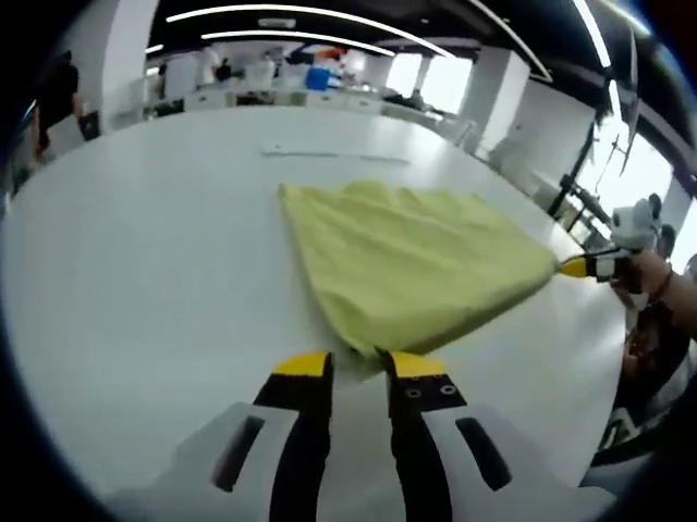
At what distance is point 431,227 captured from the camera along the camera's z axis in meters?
0.25

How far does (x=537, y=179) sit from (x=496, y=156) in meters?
1.52

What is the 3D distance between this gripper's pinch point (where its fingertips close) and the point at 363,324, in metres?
0.02

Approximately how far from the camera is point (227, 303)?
0.13 meters

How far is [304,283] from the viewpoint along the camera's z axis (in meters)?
0.16

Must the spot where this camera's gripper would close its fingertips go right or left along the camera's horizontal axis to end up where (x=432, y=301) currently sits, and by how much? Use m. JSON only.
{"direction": "right", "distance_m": 0.057}

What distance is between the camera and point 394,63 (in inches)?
182.03

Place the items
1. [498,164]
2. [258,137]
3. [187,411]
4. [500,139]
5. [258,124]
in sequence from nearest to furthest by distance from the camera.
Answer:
1. [187,411]
2. [258,137]
3. [258,124]
4. [498,164]
5. [500,139]

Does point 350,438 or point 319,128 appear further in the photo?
point 319,128

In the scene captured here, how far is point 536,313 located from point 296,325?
239mm

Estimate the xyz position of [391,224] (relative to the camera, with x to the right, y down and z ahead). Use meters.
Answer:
(0.034, -0.033, 0.232)

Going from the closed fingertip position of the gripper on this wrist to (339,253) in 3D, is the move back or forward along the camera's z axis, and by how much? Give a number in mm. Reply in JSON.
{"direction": "forward", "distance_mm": 59}

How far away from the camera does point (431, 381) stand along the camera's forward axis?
83 millimetres

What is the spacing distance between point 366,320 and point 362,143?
445 mm

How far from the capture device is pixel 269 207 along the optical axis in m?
0.22

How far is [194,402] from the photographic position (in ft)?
0.27

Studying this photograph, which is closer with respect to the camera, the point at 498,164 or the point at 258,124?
the point at 258,124

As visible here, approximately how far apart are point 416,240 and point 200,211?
0.22m

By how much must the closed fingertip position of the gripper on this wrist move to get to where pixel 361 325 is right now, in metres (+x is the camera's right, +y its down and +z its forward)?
(0.005, -0.009, 0.011)

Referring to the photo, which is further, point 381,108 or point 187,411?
point 381,108

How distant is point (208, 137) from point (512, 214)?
648 millimetres

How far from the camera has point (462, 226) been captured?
272mm

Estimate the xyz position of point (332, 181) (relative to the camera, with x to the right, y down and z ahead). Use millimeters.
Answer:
(-33, -100, 293)

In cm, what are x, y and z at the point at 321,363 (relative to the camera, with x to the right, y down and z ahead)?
(-1.7, 5.0, 9.9)

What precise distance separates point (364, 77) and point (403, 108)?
12.741ft

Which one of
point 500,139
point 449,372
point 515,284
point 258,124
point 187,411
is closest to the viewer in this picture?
point 187,411

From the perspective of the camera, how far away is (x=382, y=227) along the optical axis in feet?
0.73
